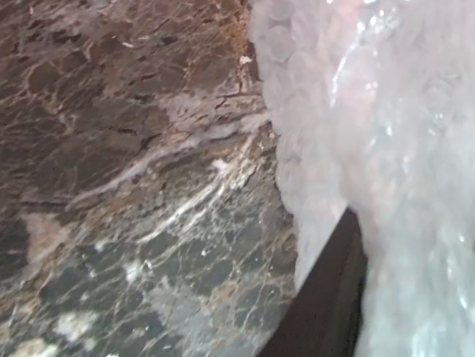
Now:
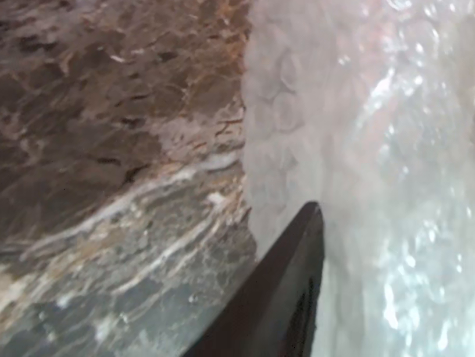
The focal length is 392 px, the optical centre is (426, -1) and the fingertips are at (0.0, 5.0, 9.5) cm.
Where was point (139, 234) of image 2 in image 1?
[155, 194]
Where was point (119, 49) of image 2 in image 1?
[129, 37]
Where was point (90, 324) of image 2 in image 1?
[122, 266]
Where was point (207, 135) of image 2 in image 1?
[208, 109]
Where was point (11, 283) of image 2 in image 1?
[60, 228]
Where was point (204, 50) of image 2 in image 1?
[200, 33]
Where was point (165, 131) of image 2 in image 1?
[171, 105]
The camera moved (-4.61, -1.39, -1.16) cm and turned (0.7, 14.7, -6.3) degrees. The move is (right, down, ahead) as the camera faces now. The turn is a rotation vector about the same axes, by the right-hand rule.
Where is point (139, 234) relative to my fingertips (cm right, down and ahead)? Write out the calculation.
Match in image 1: (155, 194)
Lens distortion: small
Corrected for the turn = (155, 194) rotated by (-0.7, -14.7, 6.3) degrees = (-63, 208)
Disparity in x = -63 - 139 = -202 px
Pixels from centre = -63 - 426 = -489 px
Depth = (focal length * move right - pixels from centre * move ahead) / disparity = (392 * (-4.61) - (-489) * (-1.16)) / (-202) = (-1807.12 - 567.24) / (-202) = -2374.36 / (-202) = 11.8 cm
Right of the camera ≈ -8.7 cm
Down from the camera ≈ 6.7 cm
From the fingertips = (right, down, depth) - fingertips = (-8.7, 6.7, 11.8) - (0.0, 5.0, 9.5) = (-8.7, 1.7, 2.3) cm
Is that point where the fingertips would close? no
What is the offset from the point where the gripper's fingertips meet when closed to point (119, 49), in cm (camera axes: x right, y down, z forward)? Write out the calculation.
Match in image 1: (129, 37)
Lens distortion: small
Corrected for the turn = (129, 37) rotated by (-0.7, -14.7, 6.3) degrees = (-77, 5)
Disparity in x = -77 - 119 = -196 px
Pixels from centre = -77 - 426 = -503 px
Depth = (focal length * move right - pixels from centre * move ahead) / disparity = (392 * (-4.61) - (-503) * (-1.16)) / (-196) = (-1807.12 - 583.48) / (-196) = -2390.6 / (-196) = 12.2 cm
Right of the camera = (x - centre x) * depth / focal length = (119 - 426) * 12.2 / 392 = -9.6 cm
Down from the camera = (y - centre y) * depth / focal length = (49 - (-1)) * 12.2 / 392 = 1.6 cm
From the fingertips = (right, down, depth) - fingertips = (-9.6, 1.6, 12.2) - (0.0, 5.0, 9.5) = (-9.6, -3.4, 2.7) cm
Is that point where the fingertips would close? no
